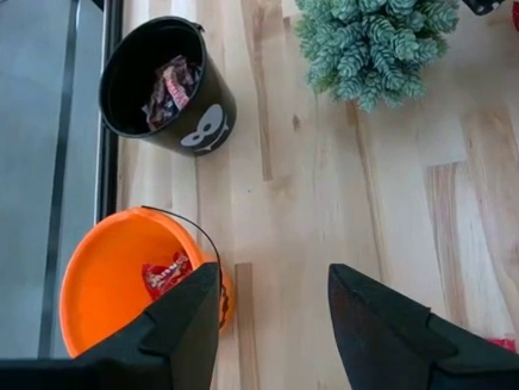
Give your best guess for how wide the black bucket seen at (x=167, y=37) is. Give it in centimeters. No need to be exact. 16 cm
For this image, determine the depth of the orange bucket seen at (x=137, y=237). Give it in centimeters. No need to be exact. 41 cm.
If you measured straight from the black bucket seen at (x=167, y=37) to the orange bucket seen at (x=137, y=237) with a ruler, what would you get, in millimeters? Estimated: 242 mm.
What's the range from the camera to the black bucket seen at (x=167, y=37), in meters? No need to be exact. The black bucket seen at (x=167, y=37) sits about 0.46 m away.
